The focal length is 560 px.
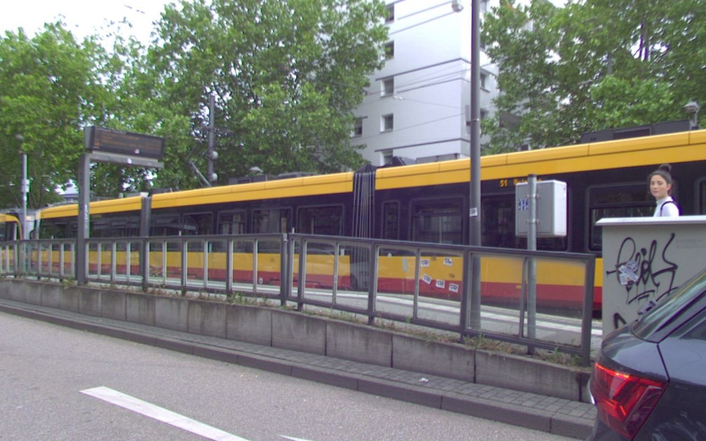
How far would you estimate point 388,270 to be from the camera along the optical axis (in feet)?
44.2

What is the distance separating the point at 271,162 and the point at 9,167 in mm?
24103

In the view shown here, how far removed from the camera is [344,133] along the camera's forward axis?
38.9m

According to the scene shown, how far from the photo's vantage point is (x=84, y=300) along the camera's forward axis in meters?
11.1

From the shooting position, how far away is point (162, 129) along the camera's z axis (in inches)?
1425

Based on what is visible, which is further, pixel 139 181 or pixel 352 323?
pixel 139 181

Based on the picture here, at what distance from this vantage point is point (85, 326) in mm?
9837

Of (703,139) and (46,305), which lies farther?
(46,305)

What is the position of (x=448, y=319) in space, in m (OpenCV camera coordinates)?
(1.11, 1.12, 6.45)

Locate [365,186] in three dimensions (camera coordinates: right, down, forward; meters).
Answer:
(0.33, -0.82, 14.20)

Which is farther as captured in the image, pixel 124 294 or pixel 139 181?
pixel 139 181

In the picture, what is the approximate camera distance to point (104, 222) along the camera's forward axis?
24.0 meters

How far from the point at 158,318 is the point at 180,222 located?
16015 mm

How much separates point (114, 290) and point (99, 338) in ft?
4.22

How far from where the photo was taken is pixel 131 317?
974 cm

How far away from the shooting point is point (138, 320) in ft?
31.6

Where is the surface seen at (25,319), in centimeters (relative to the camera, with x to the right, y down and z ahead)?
(-672, 198, 1167)

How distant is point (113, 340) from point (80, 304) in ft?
8.99

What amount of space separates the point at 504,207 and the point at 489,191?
165 centimetres

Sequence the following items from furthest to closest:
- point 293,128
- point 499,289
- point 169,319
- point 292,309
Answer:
point 293,128
point 499,289
point 169,319
point 292,309

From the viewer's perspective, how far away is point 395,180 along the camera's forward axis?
13.5 metres

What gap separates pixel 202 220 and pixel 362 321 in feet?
58.3

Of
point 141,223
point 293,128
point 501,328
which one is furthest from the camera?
point 293,128
